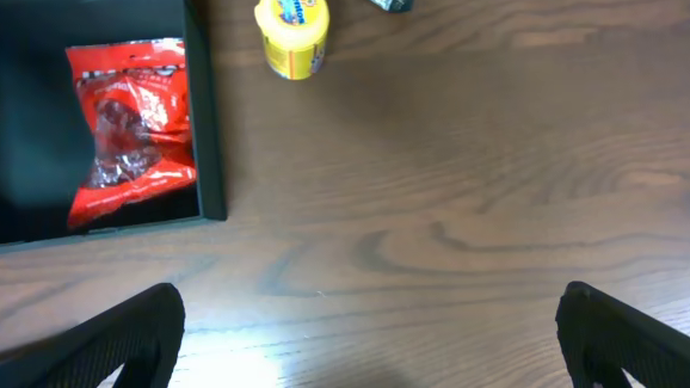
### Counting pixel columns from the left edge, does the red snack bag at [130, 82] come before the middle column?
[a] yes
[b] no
[a]

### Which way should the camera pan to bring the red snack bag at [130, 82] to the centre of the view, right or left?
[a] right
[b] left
[b]

